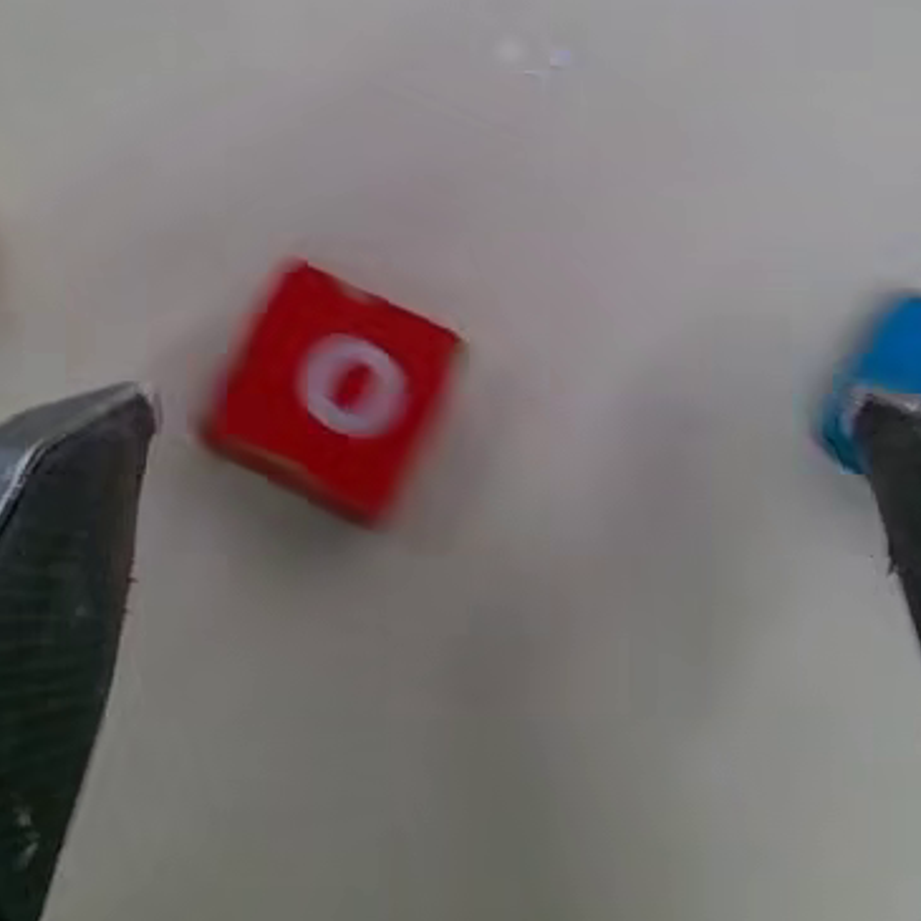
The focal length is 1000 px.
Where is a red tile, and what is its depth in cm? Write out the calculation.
Position in the image: (341, 372)
Edges: (287, 485), (380, 300)
Size in the image = √((380 − 287)² + (485 − 300)²) = 207 px
True size ≈ 3.0 cm
Depth = focal length × true size ÷ size in the image = 1000 × 3.0 ÷ 207 = 14.5 cm
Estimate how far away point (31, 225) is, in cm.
15.9
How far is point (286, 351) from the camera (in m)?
0.142
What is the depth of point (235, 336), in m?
0.152
